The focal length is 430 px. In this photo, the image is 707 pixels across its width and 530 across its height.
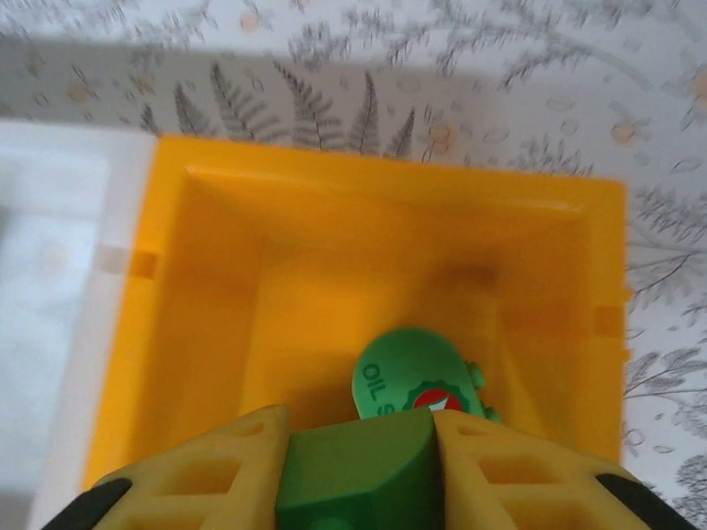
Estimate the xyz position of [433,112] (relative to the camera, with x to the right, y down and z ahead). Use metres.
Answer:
(0.034, -0.068, 0.192)

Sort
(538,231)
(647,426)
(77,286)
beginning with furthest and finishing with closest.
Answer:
(77,286)
(647,426)
(538,231)

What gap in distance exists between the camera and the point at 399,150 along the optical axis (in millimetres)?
190

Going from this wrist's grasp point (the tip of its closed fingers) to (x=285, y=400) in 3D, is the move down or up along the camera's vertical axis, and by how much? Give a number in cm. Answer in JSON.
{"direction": "down", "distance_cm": 1.9}

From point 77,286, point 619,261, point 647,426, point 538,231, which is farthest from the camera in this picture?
point 77,286

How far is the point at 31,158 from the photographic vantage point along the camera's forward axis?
4.63 inches

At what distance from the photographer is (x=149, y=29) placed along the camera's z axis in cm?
20.8

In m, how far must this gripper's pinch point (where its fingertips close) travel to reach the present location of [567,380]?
0.051

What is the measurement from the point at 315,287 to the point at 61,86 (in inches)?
6.29

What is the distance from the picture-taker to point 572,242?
10.9cm

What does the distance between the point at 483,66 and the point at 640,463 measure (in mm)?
177

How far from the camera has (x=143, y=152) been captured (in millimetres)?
112

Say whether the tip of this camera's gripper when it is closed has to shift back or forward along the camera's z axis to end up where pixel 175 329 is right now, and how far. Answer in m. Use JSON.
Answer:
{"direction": "forward", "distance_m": 0.024}

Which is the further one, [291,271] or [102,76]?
[102,76]

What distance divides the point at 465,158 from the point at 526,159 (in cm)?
2.6

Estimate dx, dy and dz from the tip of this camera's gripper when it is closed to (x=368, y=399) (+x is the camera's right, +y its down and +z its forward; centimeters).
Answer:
(0.3, 0.8, 4.7)

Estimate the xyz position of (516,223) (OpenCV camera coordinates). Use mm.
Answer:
(45, -12, 122)

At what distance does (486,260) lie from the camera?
0.163 m

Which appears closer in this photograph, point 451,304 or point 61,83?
point 451,304

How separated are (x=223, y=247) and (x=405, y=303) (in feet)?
0.250

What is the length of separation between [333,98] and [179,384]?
13.8cm

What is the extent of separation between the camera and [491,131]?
18.9cm

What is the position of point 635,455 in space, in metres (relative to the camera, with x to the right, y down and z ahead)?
(0.108, 0.074, 0.165)

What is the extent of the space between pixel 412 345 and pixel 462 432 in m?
0.063

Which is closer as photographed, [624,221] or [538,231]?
[624,221]

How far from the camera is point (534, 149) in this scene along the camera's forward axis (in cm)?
18.7

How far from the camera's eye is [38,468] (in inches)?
6.92
